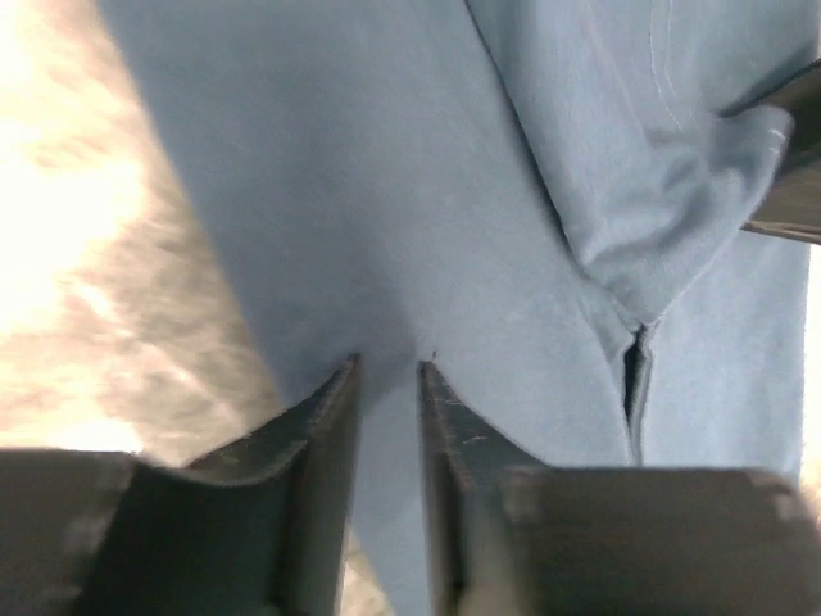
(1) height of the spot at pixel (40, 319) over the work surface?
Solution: ~0.0 cm
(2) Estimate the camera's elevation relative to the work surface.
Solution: ~14.0 cm
